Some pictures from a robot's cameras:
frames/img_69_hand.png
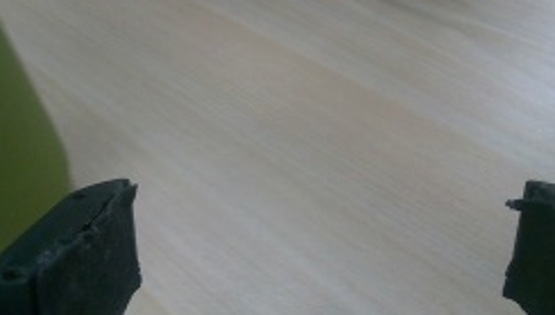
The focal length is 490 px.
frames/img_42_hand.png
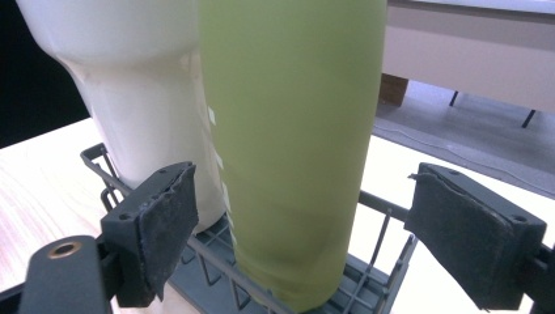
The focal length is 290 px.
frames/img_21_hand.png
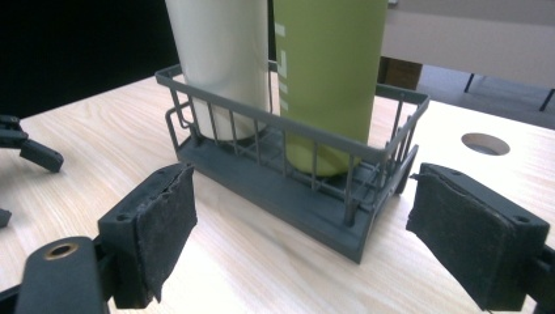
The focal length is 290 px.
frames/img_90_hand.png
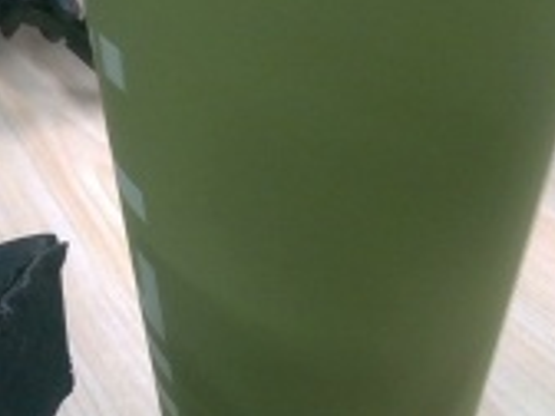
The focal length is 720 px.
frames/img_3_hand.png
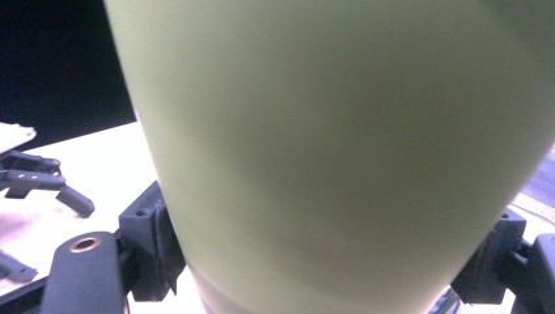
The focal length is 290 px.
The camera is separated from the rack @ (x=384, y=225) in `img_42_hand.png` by 7.0 in.
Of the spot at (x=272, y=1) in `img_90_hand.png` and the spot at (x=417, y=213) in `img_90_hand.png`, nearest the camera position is the spot at (x=272, y=1) in `img_90_hand.png`.
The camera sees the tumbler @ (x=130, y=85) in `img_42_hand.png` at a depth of 5.5 in.
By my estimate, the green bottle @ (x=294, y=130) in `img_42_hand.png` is 3.7 in from the camera.
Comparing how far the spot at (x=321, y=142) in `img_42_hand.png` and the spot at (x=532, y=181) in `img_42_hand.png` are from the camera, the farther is the spot at (x=532, y=181) in `img_42_hand.png`.
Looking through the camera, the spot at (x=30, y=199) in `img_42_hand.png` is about 12.5 in away.
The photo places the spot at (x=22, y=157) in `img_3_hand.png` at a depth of 11.1 in.
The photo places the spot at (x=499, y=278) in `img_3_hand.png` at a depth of 2.7 in.
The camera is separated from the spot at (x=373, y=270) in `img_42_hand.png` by 8.1 in.
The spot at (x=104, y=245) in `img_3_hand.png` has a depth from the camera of 2.4 in.
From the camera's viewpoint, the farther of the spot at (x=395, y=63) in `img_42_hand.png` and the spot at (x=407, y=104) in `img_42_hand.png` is the spot at (x=407, y=104) in `img_42_hand.png`.
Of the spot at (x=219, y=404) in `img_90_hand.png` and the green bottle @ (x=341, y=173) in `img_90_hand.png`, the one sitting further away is the spot at (x=219, y=404) in `img_90_hand.png`.
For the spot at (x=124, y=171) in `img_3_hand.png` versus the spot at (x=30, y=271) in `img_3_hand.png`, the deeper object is the spot at (x=124, y=171) in `img_3_hand.png`.
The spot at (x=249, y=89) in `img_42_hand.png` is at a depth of 3.5 in.
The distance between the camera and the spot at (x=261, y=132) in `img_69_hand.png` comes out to 7.5 in.
